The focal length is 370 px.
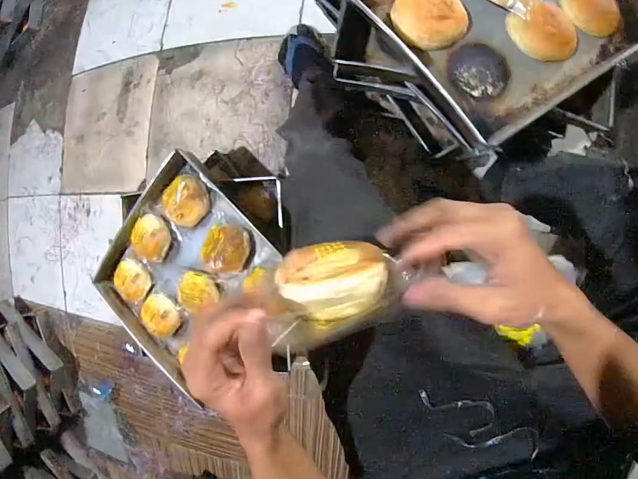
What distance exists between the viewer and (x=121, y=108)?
94.0 cm

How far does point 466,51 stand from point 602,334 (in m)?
0.39

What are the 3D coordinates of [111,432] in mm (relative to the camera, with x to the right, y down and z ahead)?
(-838, 715, 1148)

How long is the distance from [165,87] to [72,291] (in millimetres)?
754

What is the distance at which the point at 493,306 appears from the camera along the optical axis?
0.761ft

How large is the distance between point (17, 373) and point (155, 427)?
22.13 inches

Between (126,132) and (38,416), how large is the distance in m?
1.06

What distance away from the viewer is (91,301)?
107.0 cm

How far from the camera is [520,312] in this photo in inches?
8.89

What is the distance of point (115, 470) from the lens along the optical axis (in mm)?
1221

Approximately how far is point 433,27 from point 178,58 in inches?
29.15

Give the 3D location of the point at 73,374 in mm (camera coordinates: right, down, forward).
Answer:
(-965, 477, 1132)

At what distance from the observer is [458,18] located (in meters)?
0.40

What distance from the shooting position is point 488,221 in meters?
0.23

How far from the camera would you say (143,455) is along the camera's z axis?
3.669 ft

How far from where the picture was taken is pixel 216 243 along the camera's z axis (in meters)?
0.71

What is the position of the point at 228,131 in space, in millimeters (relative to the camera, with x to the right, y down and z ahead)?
(-223, -267, 869)

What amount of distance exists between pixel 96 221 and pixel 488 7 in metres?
1.13
